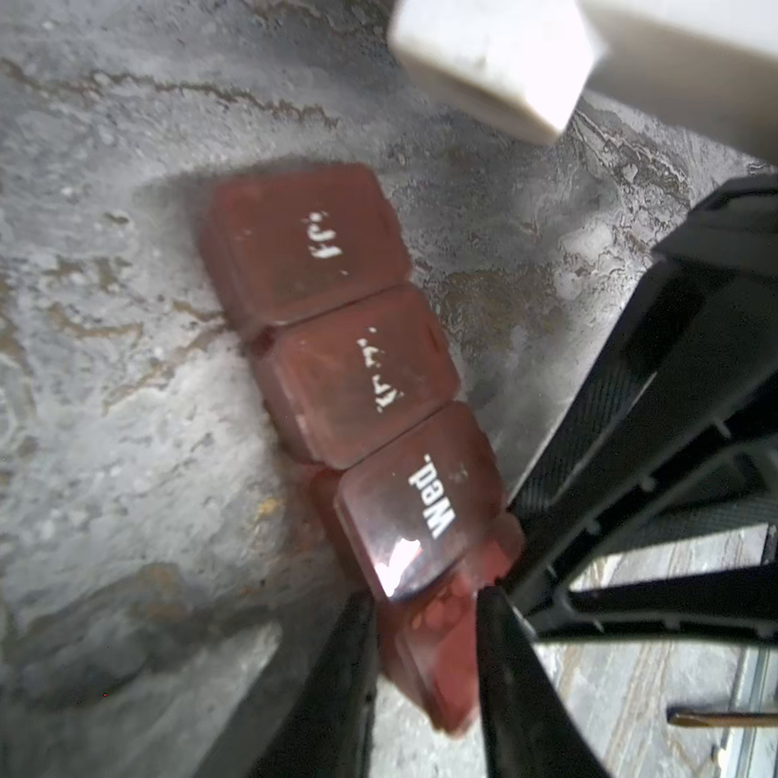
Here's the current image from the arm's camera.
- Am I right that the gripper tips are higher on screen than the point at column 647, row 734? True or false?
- True.
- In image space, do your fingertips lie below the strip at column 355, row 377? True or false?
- True.
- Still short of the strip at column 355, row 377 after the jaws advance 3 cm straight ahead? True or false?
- false
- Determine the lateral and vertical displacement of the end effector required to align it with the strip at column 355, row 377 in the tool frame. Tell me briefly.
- Shift 0.014 m to the left and 0.046 m up.
